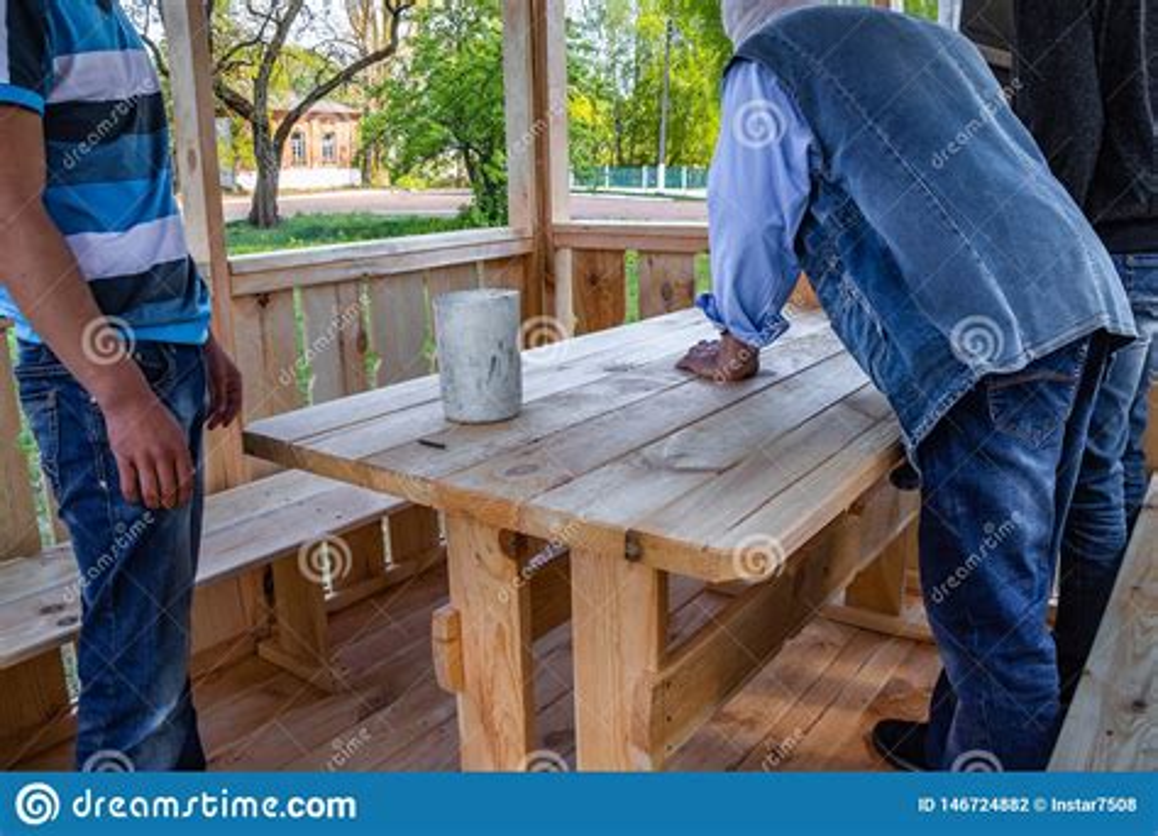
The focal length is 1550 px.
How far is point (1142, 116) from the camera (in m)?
3.041
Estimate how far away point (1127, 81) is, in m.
3.035
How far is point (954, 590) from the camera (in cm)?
281.1
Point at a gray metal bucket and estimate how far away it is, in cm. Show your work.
Location: (480, 355)
Opposite edges: (475, 292), (484, 421)
Size in the image = sqrt((484 - 475)^2 + (421 - 292)^2) = 129 px
Physical size: about 23.2 cm
Depth = focal length * physical size / size in the image = 1550 * 23.2 / 129 = 278.8 cm
